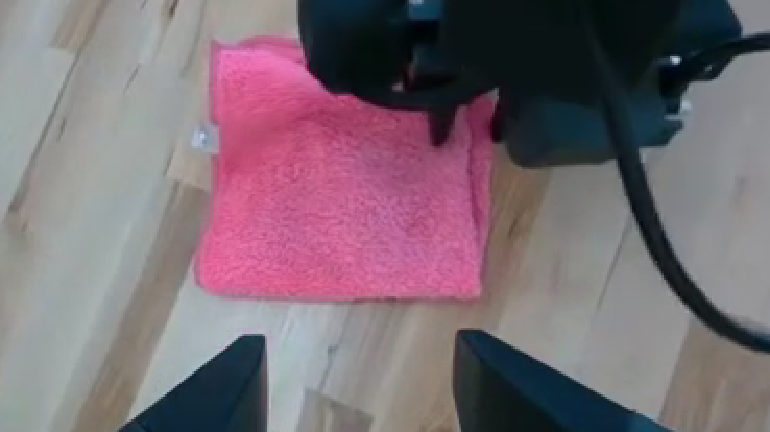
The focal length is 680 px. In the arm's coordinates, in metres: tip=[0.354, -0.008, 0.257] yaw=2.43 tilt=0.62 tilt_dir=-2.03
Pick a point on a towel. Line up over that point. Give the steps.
Towel: pixel (345, 205)
Where the gripper would land: (402, 398)
Gap right in the picture: about -0.026 m
Gap up in the picture: about 0.103 m
Picture right, in the arm's axes = (cos(yaw), sin(yaw)) = (cos(2.43), sin(2.43)) = (-0.757, 0.653)
Picture up, in the arm's axes = (-sin(yaw), cos(yaw)) = (-0.653, -0.757)
Move = gap right * picture right + gap up * picture up = -0.026 * (-0.757, 0.653) + 0.103 * (-0.653, -0.757) = (-0.048, -0.095) m
New position = tip + move = (0.354, -0.008) + (-0.048, -0.095) = (0.306, -0.103) m
Distance to move = sqrt((-0.048)^2 + (-0.095)^2) = 0.106 m
Already lined up (within 0.02 m)? 0.106 >= 0.02, so no
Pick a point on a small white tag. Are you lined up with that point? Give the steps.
Small white tag: pixel (207, 134)
Where the gripper would land: (402, 398)
Gap right in the picture: about -0.111 m
Gap up in the picture: about 0.158 m
Picture right, in the arm's axes = (cos(yaw), sin(yaw)) = (cos(2.43), sin(2.43)) = (-0.757, 0.653)
Picture up, in the arm's axes = (-sin(yaw), cos(yaw)) = (-0.653, -0.757)
Move = gap right * picture right + gap up * picture up = -0.111 * (-0.757, 0.653) + 0.158 * (-0.653, -0.757) = (-0.019, -0.192) m
New position = tip + move = (0.354, -0.008) + (-0.019, -0.192) = (0.335, -0.200) m
Distance to move = sqrt((-0.019)^2 + (-0.192)^2) = 0.193 m
Lined up (within 0.02 m)? 0.193 >= 0.02, so no
